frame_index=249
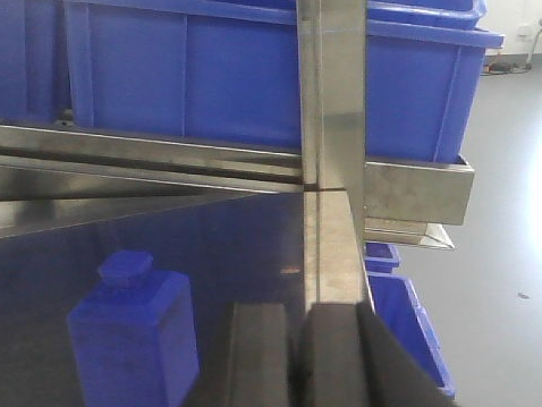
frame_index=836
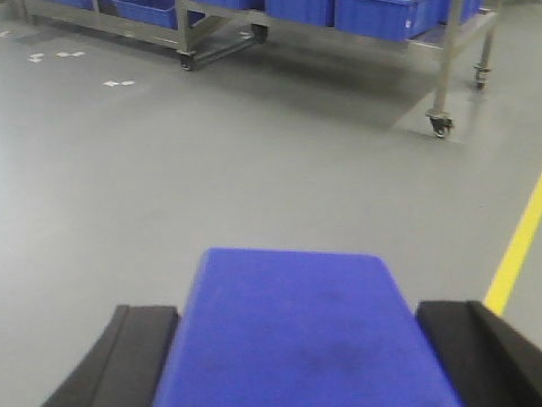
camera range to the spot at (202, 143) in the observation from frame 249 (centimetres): 62.0
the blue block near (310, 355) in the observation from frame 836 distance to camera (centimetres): 8.9
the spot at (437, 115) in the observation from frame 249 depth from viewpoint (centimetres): 62.3
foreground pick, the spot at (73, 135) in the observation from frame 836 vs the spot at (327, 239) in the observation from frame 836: spot at (327, 239) in the observation from frame 836
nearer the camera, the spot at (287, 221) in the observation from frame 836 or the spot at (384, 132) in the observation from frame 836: spot at (287, 221) in the observation from frame 836
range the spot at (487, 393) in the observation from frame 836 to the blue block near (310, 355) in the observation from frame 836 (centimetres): 3.0
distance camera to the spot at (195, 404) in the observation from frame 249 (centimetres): 8.5
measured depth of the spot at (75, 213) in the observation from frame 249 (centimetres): 56.2
